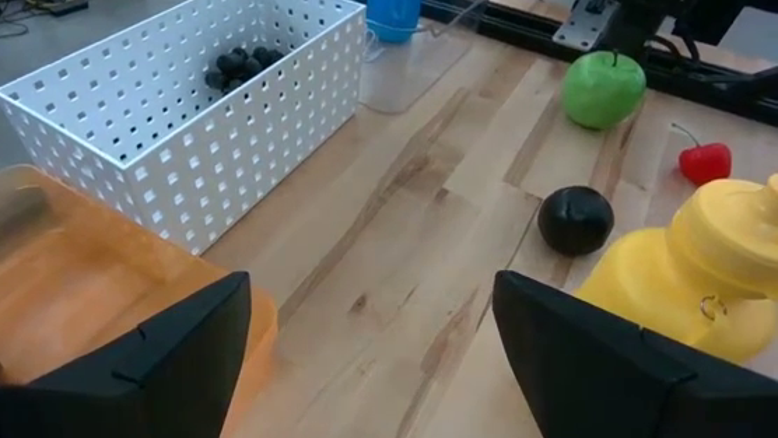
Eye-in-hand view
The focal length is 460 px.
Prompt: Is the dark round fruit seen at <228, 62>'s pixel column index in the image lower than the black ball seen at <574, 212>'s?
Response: yes

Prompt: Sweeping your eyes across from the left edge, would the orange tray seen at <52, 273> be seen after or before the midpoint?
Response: before

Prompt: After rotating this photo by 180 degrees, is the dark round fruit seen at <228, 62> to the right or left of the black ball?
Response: right

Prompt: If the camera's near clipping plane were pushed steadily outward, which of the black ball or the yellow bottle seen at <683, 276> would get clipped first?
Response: the yellow bottle

